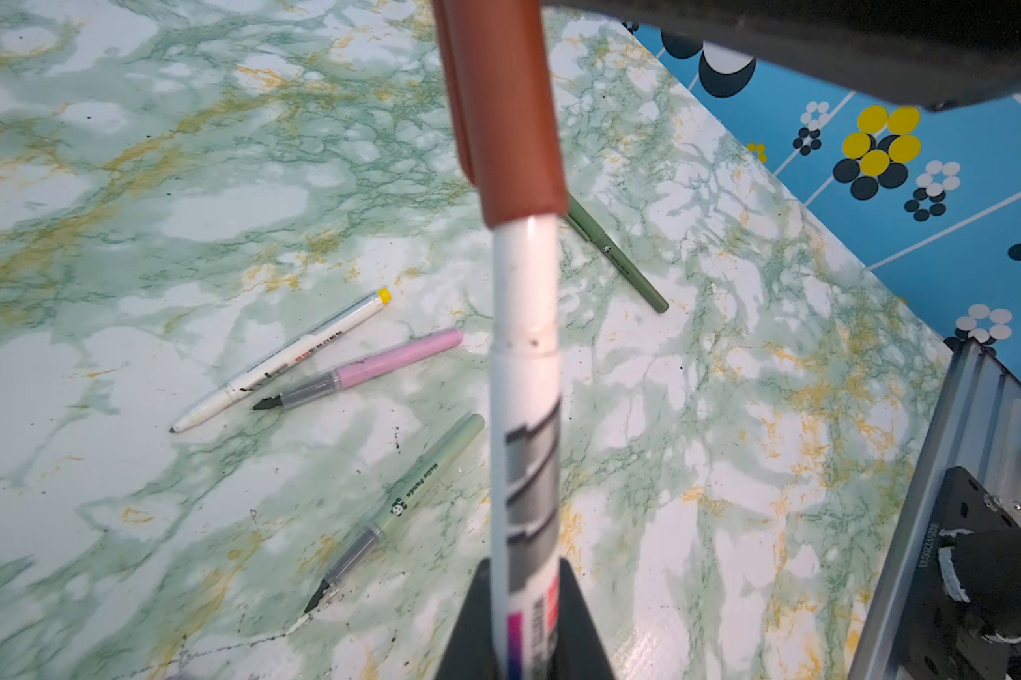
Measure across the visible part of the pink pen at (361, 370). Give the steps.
Real size ≈ 12.0 cm
Edge pixels: (260, 409), (461, 332)
Size in pixels = sqrt((461 - 260)^2 + (409 - 332)^2) = 215 px
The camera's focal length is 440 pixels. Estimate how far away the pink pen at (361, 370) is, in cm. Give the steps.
Depth = focal length * real size / size in pixels = 440 * 12.0 / 215 = 24.6 cm
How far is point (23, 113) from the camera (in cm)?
26.4
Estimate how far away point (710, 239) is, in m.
0.438
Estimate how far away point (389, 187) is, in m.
0.332
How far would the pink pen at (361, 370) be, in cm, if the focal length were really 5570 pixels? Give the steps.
Depth = focal length * real size / size in pixels = 5570 * 12.0 / 215 = 310.9 cm
